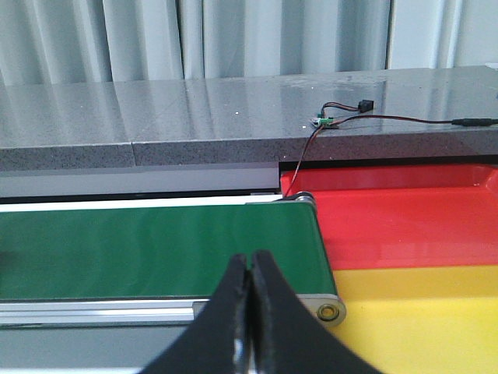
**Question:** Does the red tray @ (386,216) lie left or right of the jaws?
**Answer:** Right

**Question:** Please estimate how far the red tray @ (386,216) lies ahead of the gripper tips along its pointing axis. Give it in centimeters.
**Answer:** 36.8 cm

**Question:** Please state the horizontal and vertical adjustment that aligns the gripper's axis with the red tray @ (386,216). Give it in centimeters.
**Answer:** Right by 18.1 cm; down by 15.8 cm

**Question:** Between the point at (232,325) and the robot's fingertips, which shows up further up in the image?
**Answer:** The robot's fingertips

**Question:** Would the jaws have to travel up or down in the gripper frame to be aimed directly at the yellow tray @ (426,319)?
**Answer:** Down

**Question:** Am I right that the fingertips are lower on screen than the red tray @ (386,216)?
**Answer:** Yes

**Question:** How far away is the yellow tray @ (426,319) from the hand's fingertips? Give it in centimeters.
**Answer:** 29.6 cm

